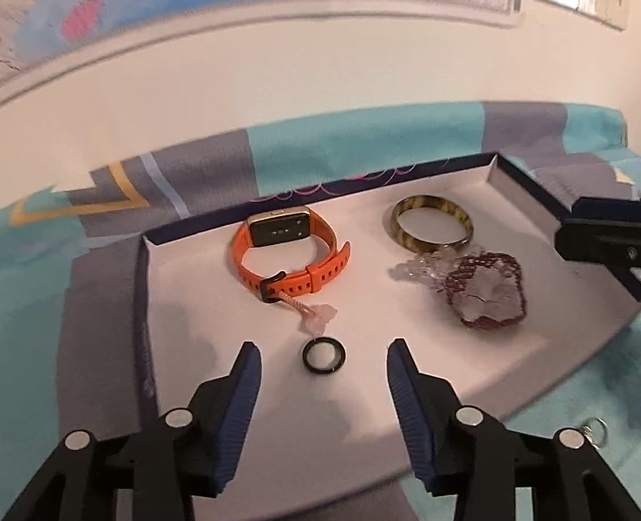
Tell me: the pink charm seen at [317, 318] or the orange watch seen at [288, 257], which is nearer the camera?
pink charm
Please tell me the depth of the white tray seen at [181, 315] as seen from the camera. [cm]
20.2
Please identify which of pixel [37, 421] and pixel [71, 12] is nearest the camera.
pixel [37, 421]
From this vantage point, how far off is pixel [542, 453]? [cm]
6.4
